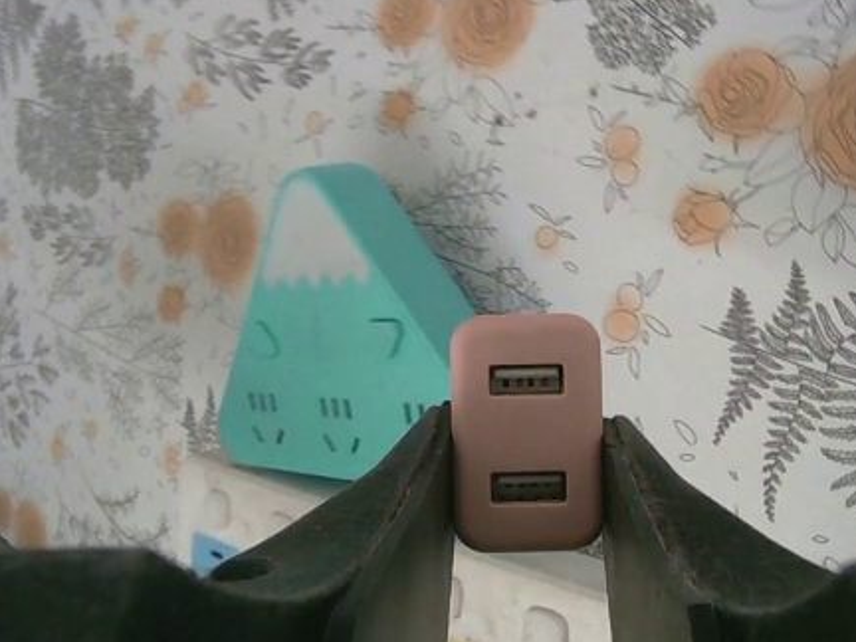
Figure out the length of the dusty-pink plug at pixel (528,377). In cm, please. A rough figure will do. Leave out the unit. 4
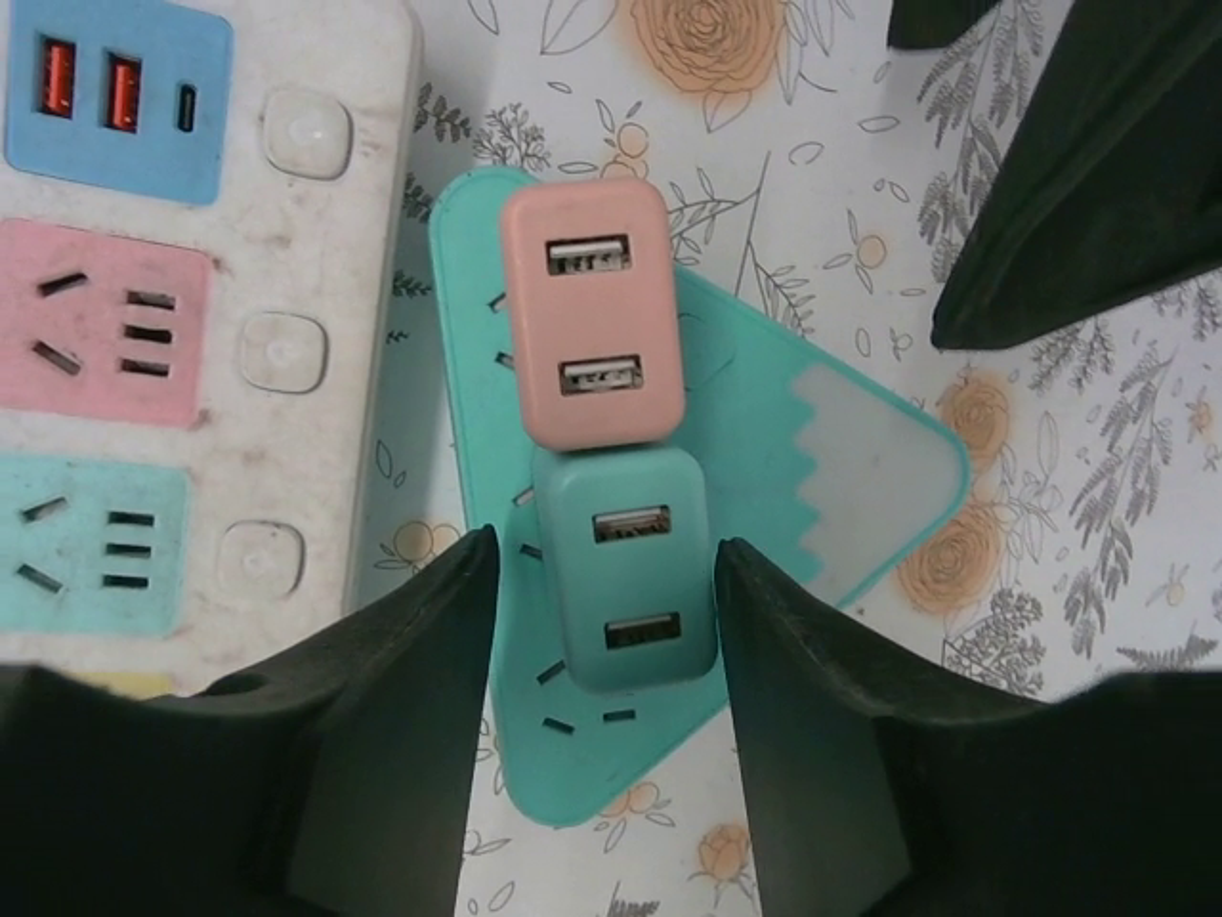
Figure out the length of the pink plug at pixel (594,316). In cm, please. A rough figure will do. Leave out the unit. 4
